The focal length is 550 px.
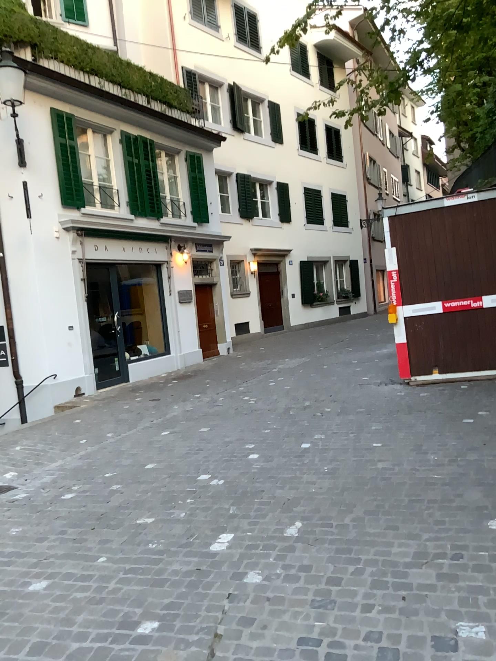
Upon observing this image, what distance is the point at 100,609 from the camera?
8.71 ft

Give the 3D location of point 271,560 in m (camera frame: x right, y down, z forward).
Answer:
(0.13, 1.26, 2.93)

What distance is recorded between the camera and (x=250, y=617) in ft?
8.03

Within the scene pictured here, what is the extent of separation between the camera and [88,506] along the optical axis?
416 centimetres

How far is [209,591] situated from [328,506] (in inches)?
46.9

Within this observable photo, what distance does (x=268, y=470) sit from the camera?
4.59 m

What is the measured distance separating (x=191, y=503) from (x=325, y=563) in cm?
140

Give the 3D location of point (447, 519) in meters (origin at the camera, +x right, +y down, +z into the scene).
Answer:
(1.17, 1.14, 3.22)

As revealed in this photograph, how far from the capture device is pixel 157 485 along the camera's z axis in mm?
4477

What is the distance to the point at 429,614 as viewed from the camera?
2312mm

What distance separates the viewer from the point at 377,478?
407cm

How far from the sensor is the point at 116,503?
163 inches

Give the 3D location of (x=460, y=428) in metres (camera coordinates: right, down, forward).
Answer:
(1.87, 0.93, 4.84)

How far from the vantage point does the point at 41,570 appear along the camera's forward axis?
3.14 meters
